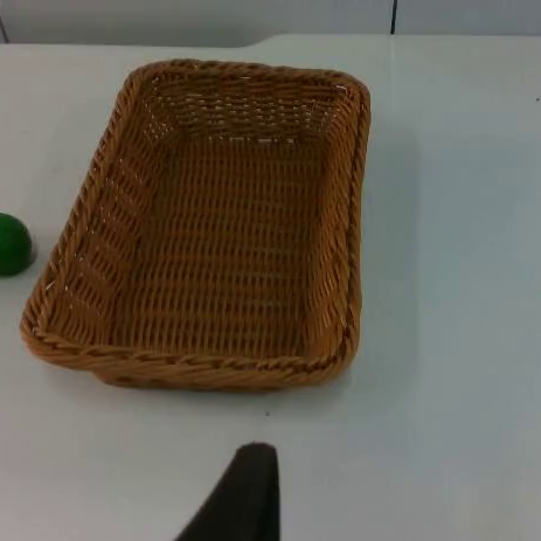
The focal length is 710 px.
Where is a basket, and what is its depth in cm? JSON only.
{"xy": [202, 269], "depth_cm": 52.1}
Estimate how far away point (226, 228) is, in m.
0.55
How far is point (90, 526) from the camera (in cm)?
40.3
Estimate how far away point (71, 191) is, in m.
0.58
